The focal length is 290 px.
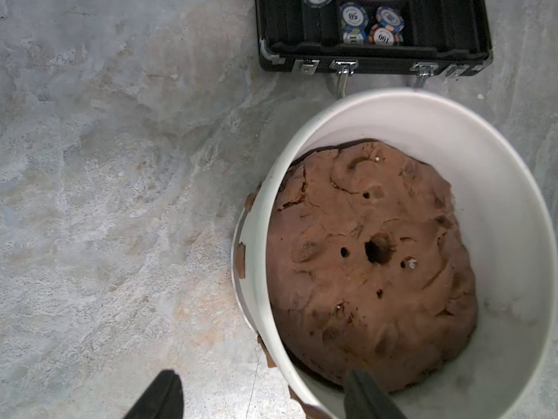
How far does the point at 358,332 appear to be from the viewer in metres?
0.22

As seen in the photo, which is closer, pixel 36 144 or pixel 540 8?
pixel 36 144

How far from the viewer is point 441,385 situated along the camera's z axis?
0.21 meters

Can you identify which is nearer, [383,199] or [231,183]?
[383,199]

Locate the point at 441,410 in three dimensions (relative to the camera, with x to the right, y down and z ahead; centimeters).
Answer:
(10.4, 12.1, 19.2)

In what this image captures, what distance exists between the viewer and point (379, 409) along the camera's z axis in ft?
0.25

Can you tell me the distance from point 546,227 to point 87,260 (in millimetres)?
385

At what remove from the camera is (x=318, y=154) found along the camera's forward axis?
0.795 ft

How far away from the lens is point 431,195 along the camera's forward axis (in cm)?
25.4

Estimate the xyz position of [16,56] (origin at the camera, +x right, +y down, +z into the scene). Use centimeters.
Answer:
(-28.7, -15.6, 30.9)

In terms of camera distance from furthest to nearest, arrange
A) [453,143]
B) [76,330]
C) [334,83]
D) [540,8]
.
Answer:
[540,8], [334,83], [76,330], [453,143]

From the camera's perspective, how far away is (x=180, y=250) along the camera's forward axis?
0.31 m

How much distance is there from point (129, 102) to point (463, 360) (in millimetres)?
387

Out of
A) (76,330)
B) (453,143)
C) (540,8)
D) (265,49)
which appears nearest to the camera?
(453,143)

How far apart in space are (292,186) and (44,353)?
285mm

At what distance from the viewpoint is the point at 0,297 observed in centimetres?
27.2

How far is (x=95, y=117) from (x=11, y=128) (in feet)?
0.28

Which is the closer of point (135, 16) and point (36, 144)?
point (36, 144)

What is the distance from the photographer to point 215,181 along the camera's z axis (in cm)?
33.0

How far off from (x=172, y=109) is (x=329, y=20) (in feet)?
0.69

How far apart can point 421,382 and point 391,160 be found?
161 millimetres

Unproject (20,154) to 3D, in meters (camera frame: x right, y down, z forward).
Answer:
(-0.270, -0.054, 0.295)

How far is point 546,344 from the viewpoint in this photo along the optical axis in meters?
0.19
